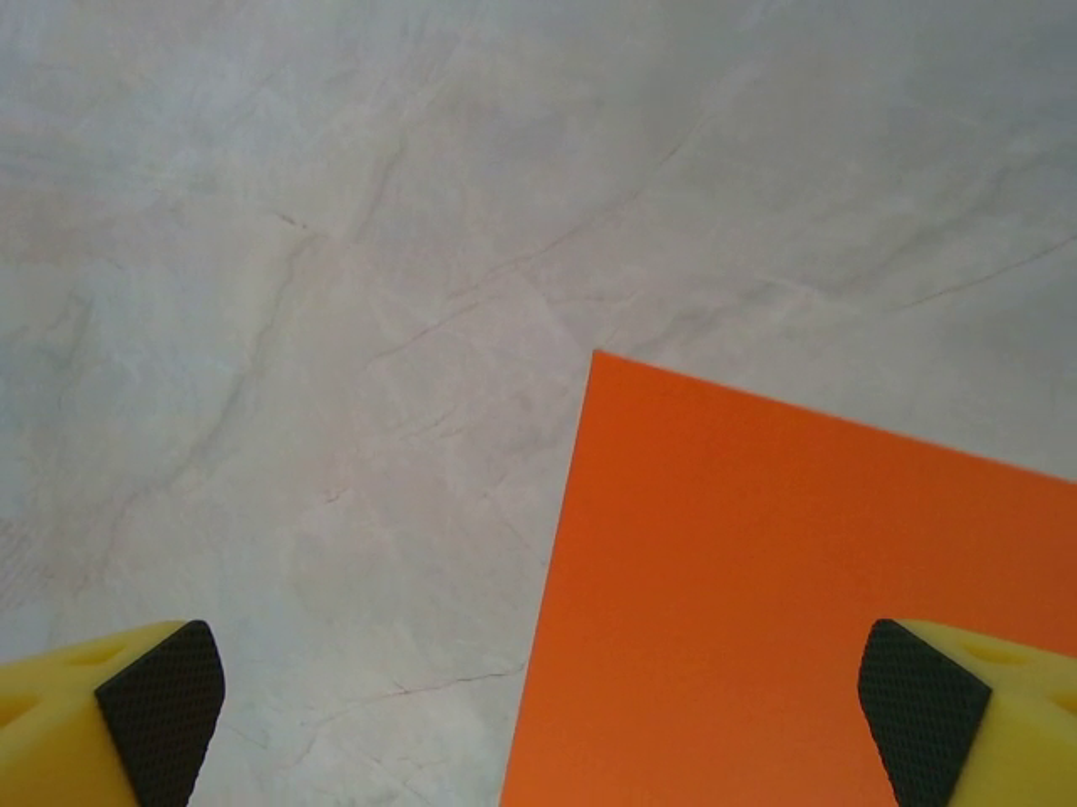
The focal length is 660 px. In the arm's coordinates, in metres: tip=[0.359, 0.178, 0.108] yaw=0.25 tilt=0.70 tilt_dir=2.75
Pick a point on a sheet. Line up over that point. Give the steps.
Sheet: at (808, 606)
Where the gripper would land: (747, 519)
Error right in the picture ≈ 0.016 m
Error up in the picture ≈ -0.019 m
Picture right, in the arm's axes = (cos(yaw), sin(yaw)) = (cos(0.25), sin(0.25)) = (0.969, 0.247)
Picture up, in the arm's axes = (-sin(yaw), cos(yaw)) = (-0.247, 0.969)
Move = error right · picture right + error up · picture up = 0.016 · (0.969, 0.247) + (-0.019) · (-0.247, 0.969) = (0.020, -0.014) m
New position = tip + move = (0.359, 0.178) + (0.020, -0.014) = (0.379, 0.164) m
Distance to move = √(0.020² + (-0.014)²) = 0.024 m
Lined up to begin with (within 0.02 m)? 0.024 ≥ 0.02, so no
